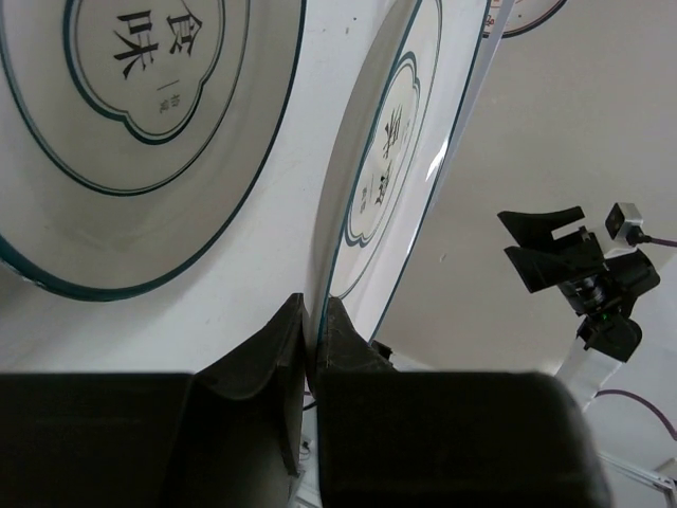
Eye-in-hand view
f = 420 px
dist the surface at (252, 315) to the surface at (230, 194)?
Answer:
I get 7.2 inches.
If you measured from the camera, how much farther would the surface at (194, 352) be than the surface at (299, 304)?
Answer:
6.2 inches, approximately.
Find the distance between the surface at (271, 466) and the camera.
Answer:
Around 2.6 inches.
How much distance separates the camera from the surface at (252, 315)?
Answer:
It's about 15.3 inches away.
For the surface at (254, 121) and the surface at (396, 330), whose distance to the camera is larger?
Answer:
Farther: the surface at (396, 330)
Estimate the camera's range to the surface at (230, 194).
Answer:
I'd estimate 9.1 inches.
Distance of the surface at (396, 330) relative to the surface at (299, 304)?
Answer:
The distance is about 38.1 inches.
